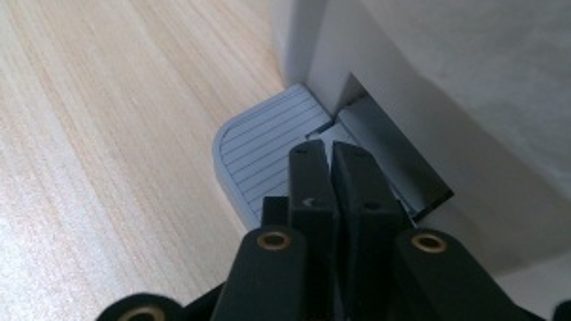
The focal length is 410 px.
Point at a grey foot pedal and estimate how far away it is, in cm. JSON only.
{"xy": [256, 138], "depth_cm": 11.9}
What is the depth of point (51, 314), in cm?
10.1
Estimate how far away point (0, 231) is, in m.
0.11
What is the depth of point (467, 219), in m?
0.08
